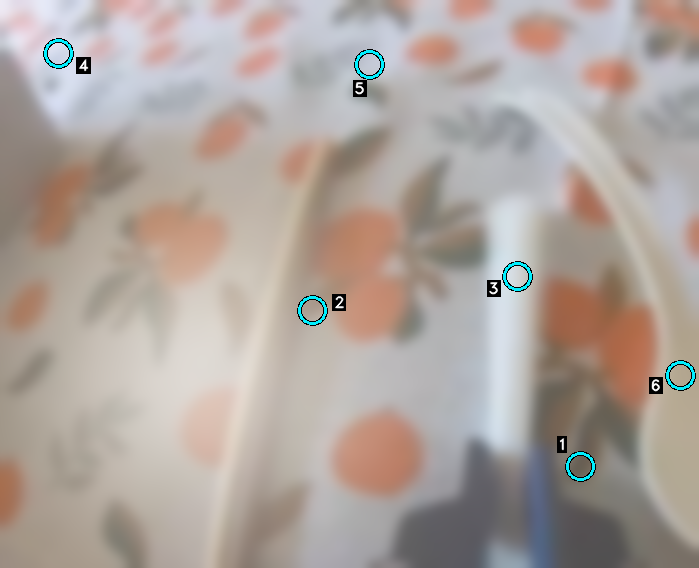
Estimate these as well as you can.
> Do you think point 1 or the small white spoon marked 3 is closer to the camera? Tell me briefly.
Closer: point 1
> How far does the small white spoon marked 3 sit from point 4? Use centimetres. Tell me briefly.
~33.0 centimetres
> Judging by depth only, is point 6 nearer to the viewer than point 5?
yes
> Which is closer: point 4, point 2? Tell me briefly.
Point 2, by the look of it.
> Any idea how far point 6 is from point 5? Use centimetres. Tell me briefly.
Around 16.8 centimetres.
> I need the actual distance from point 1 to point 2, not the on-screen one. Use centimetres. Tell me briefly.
It comes to 8.0 centimetres.
